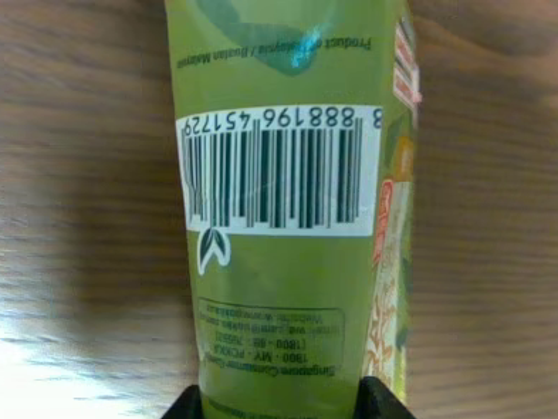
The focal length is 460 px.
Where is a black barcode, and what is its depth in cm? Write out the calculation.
Location: (279, 178)
Endpoints: (279, 107), (279, 233)
Span in the image = 233 - 107 = 126 px
Physical span ≈ 2.0 cm
Distance = focal length · physical span / span in the image = 460 · 2.0 / 126 = 7.3 cm
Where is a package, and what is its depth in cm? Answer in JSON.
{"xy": [297, 71], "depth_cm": 7.1}
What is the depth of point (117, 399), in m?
0.12
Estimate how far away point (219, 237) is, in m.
0.08
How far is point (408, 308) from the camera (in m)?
0.15
